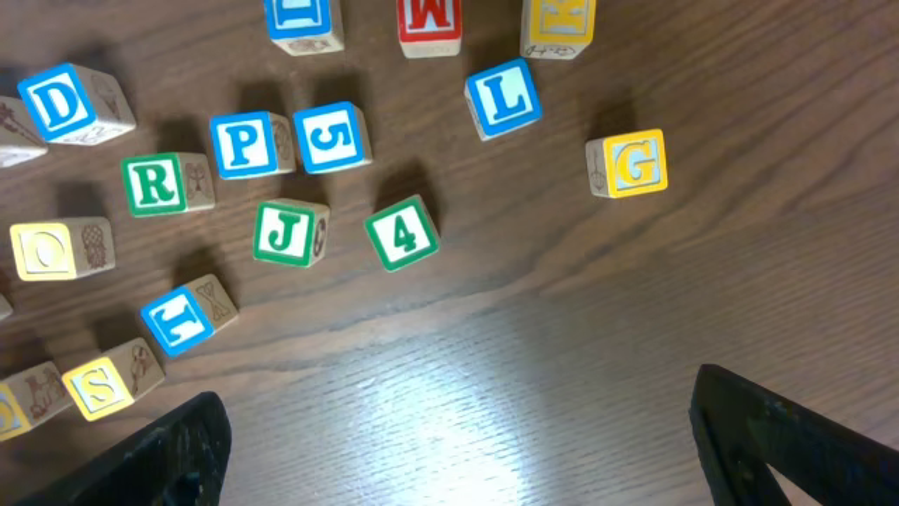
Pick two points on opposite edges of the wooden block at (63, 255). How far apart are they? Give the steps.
Actual size ≈ 3.1 cm
Opposite edges: (59, 219), (66, 279)
Size in pixels = sqrt((66 - 59)^2 + (279 - 219)^2) = 60 px
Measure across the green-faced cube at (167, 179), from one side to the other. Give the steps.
Actual size ≈ 3.0 cm
Opposite edges: (164, 153), (172, 213)
Size in pixels = sqrt((172 - 164)^2 + (213 - 153)^2) = 61 px
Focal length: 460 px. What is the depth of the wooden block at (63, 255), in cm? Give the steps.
Distance = focal length * actual size / size in pixels = 460 * 3.1 / 60 = 23.8 cm
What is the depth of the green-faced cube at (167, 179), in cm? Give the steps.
Distance = focal length * actual size / size in pixels = 460 * 3.0 / 61 = 22.6 cm
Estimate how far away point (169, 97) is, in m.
0.250
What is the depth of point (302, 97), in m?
0.250
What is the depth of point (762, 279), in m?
0.266
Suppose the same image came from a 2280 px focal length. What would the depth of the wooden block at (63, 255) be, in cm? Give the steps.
Distance = focal length * actual size / size in pixels = 2280 * 3.1 / 60 = 117.8 cm
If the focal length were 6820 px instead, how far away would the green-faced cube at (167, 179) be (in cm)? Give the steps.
Distance = focal length * actual size / size in pixels = 6820 * 3.0 / 61 = 335.4 cm
